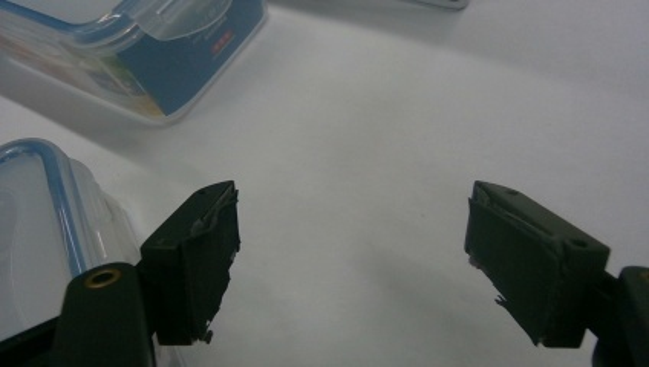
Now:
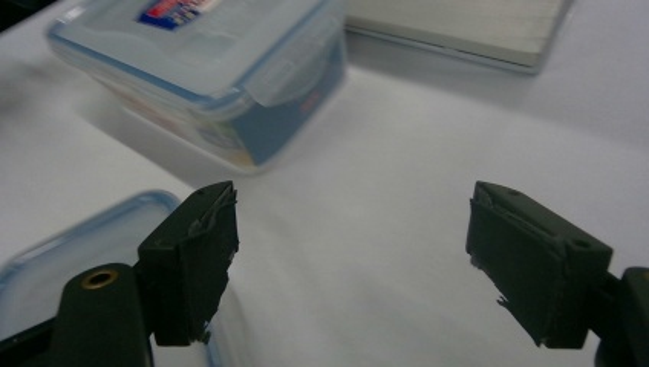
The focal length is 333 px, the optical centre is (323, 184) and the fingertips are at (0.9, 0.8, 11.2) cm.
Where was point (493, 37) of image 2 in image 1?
out of view
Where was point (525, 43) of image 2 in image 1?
out of view
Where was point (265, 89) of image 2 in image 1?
[158, 19]
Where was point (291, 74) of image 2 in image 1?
[190, 3]
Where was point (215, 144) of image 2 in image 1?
[111, 90]
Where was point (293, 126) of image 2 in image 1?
[205, 69]
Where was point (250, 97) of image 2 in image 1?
[137, 27]
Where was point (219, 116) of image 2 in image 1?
[102, 50]
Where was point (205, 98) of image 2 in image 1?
[81, 28]
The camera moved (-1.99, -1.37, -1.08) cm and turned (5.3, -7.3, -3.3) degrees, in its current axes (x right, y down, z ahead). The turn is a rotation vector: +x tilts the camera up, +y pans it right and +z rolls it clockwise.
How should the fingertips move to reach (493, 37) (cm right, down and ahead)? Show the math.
Same point in image 1: out of view, so can't triangulate
Estimated depth ≈ 22.5 cm
Right of the camera = (x - centre x) × depth / focal length = (493 - 323) × 22.5 / 333 = 11.5 cm
Down from the camera = (y - centre y) × depth / focal length = (37 - 184) × 22.5 / 333 = -9.9 cm
From the fingertips = (right, down, depth) - fingertips = (11.5, -9.9, 22.5) - (0.9, 0.8, 11.2) = (10.6, -10.7, 11.3) cm
Between the fingers? no
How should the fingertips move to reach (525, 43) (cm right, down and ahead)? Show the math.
Same point in image 1: out of view, so can't triangulate
Estimated depth ≈ 21.5 cm
Right of the camera ≈ 13.2 cm
Down from the camera ≈ -9.2 cm
From the fingertips = (right, down, depth) - fingertips = (13.2, -9.2, 21.5) - (0.9, 0.8, 11.2) = (12.3, -10.0, 10.3) cm
Between the fingers? no
